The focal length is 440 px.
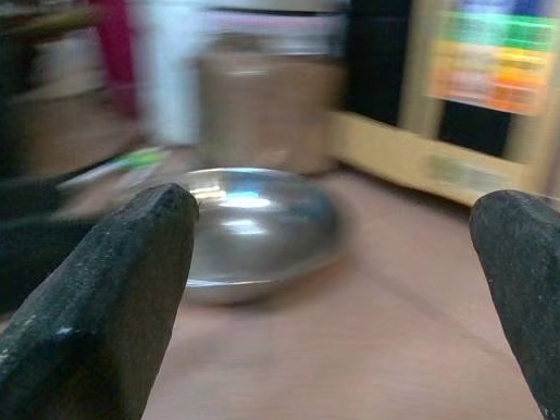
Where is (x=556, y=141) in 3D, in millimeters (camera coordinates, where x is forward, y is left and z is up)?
(260, -173, 42)

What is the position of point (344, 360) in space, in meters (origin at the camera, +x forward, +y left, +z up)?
(0.212, -0.031, -0.073)

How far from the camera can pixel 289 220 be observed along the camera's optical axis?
31.6 cm

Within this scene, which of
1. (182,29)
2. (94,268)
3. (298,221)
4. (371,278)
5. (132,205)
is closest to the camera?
(94,268)

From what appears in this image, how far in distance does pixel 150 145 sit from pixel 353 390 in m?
0.381

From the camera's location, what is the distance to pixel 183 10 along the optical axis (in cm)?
41.2

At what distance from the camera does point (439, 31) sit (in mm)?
297

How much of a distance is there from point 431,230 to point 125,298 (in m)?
0.297

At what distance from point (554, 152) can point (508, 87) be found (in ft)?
0.166

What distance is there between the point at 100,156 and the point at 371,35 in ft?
0.951

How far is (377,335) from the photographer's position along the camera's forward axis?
228mm

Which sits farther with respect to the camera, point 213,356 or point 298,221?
point 298,221

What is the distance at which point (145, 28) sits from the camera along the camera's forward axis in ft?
1.474

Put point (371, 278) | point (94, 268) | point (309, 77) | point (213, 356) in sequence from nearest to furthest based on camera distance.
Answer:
1. point (94, 268)
2. point (213, 356)
3. point (371, 278)
4. point (309, 77)

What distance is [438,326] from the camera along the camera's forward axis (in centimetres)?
23.4

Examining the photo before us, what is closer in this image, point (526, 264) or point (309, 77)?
point (526, 264)

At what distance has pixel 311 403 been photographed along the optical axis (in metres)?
0.190

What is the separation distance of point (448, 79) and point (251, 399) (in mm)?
245

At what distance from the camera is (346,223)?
0.901 ft

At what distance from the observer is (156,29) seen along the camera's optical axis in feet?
1.426

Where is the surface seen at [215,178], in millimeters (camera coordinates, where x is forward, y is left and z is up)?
(346, 50, 25)

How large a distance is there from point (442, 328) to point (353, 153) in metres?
0.197

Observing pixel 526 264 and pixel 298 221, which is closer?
pixel 526 264
